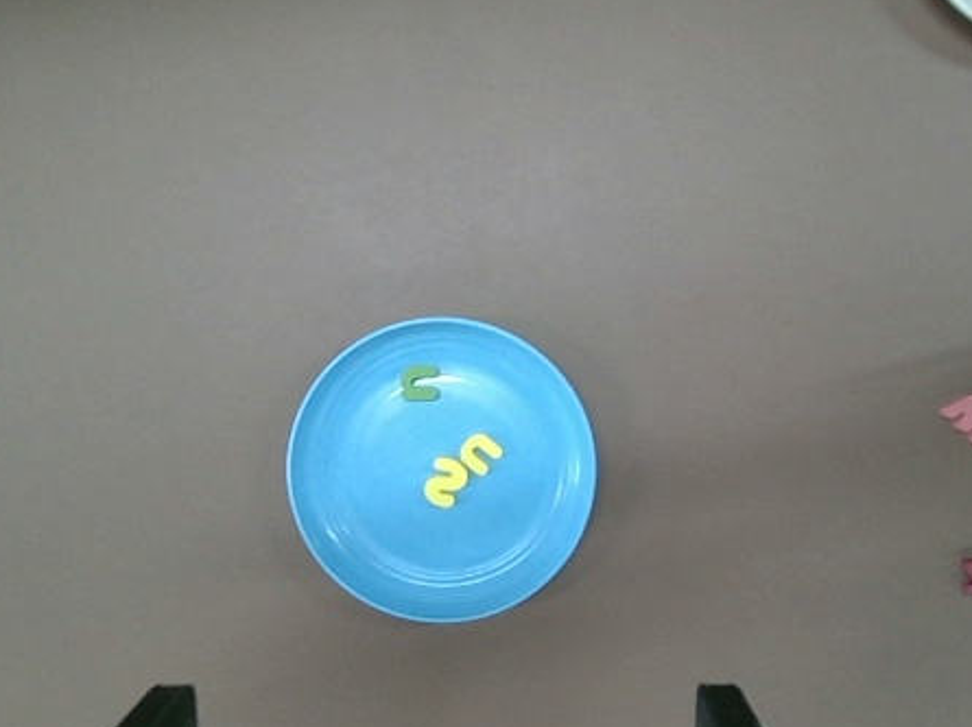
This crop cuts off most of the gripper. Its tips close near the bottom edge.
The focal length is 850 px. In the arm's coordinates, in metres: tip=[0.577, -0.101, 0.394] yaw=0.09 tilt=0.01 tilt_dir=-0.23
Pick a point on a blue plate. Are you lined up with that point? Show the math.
Blue plate: pixel (420, 549)
Going straight down, the gripper lands at: (482, 423)
Error right in the picture: about -0.042 m
Error up in the picture: about -0.082 m
Picture right, in the arm's axes = (cos(yaw), sin(yaw)) = (cos(0.09), sin(0.09)) = (0.996, 0.090)
Picture up, in the arm's axes = (-sin(yaw), cos(yaw)) = (-0.090, 0.996)
Move = error right * picture right + error up * picture up = -0.042 * (0.996, 0.090) + (-0.082) * (-0.090, 0.996) = (-0.034, -0.085) m
Target = tip + move = (0.577, -0.101) + (-0.034, -0.085) = (0.543, -0.186) m
Distance to move = sqrt((-0.034)^2 + (-0.085)^2) = 0.092 m
Lined up (within 0.02 m)? 0.092 >= 0.02, so no
